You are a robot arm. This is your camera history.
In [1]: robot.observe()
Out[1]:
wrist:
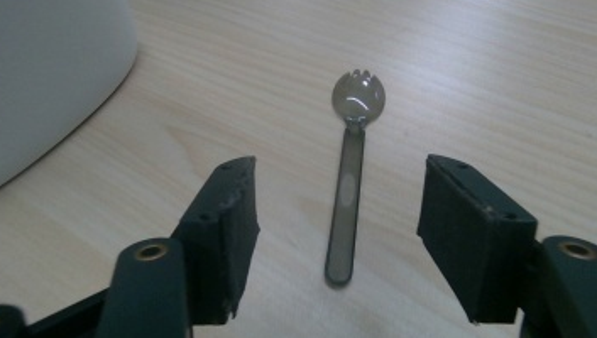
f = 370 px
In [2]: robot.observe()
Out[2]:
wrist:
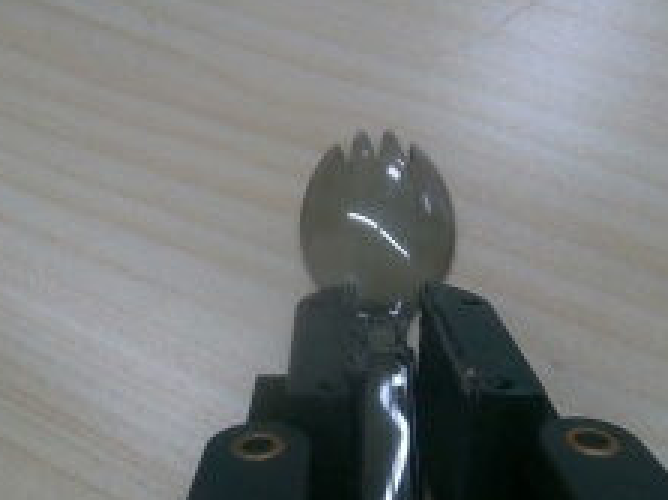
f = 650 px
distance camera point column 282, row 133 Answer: 148 mm, roughly.
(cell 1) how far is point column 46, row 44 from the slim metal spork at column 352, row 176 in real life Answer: The distance is about 153 mm.
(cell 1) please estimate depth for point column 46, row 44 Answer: Somewhere near 165 mm.
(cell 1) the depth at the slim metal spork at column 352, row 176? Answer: Close to 180 mm.
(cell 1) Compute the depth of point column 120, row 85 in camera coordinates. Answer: Point column 120, row 85 sits about 220 mm away.
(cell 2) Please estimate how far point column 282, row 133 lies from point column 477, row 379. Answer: About 88 mm.
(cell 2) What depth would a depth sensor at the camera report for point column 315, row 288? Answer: Around 109 mm.
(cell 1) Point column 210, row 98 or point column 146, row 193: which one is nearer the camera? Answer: It looks like point column 146, row 193 is nearer.
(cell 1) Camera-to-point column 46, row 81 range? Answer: Somewhere near 172 mm.
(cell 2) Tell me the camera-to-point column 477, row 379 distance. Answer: Its depth is about 74 mm.
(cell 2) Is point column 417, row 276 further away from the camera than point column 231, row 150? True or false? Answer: false
